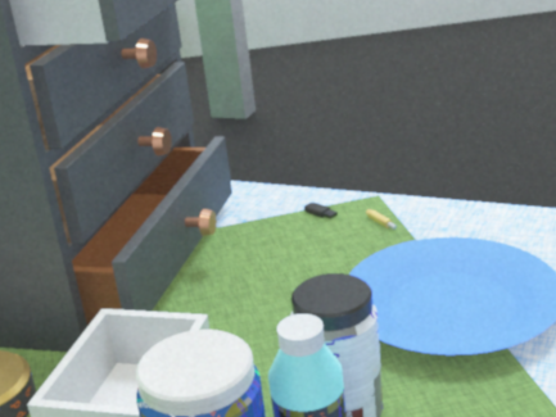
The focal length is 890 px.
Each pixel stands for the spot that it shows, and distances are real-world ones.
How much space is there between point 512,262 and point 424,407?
21.2 centimetres

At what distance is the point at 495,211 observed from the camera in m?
0.963

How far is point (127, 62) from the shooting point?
0.841 metres

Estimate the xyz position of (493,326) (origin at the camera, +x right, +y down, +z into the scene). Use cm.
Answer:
(18.6, 10.2, 76.2)

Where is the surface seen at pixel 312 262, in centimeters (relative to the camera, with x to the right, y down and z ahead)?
(3.5, 5.5, 90.2)

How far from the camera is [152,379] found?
555mm

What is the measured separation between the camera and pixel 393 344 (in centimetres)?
72.6

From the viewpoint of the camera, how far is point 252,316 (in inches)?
32.45

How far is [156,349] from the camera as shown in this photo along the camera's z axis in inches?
22.99

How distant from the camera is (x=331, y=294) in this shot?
25.05 inches

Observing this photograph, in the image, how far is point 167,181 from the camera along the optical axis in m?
1.041

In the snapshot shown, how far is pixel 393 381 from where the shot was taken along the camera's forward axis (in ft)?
2.347

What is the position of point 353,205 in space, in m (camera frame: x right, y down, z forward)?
(0.086, -0.003, 1.008)
